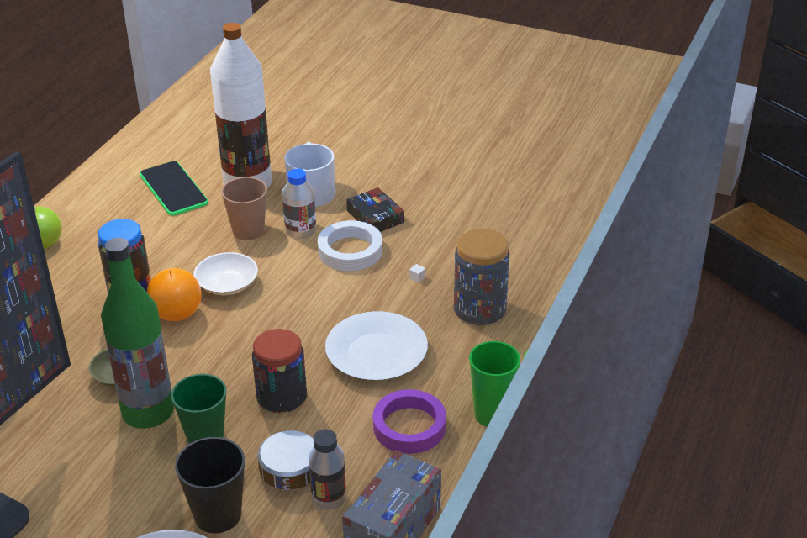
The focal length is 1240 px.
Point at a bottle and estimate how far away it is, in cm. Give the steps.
Pixel: (239, 109)
Edge pixels: (232, 22), (245, 176)
Span in pixels = sqrt((245 - 232)^2 + (176 - 22)^2) = 155 px
Actual span ≈ 27.9 cm
Distance = focal length * actual span / span in pixels = 1240 * 27.9 / 155 = 223.2 cm
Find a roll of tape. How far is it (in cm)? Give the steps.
Pixel: (353, 258)
Edge pixels: (318, 245), (382, 245)
Span in pixels = 382 - 318 = 64 px
Actual span ≈ 10.6 cm
Distance = focal length * actual span / span in pixels = 1240 * 10.6 / 64 = 205.4 cm
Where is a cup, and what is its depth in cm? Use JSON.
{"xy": [197, 399], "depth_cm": 175.5}
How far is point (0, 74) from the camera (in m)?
3.98
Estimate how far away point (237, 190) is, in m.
2.12
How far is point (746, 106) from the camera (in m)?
3.34
